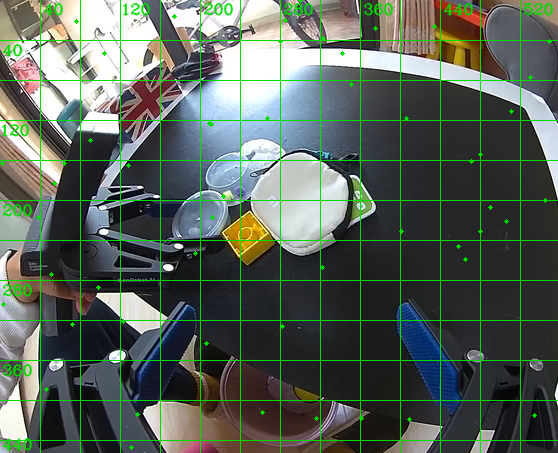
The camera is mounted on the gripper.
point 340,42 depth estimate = 45 inches.
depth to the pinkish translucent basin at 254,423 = 15 inches.
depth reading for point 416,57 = 13 inches.
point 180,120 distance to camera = 16 inches.
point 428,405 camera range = 5 inches.
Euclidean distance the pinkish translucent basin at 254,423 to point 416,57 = 30 inches.
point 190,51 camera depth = 44 inches.
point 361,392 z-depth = 6 inches.
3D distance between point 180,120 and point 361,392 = 18 inches.
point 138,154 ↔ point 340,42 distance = 53 inches.
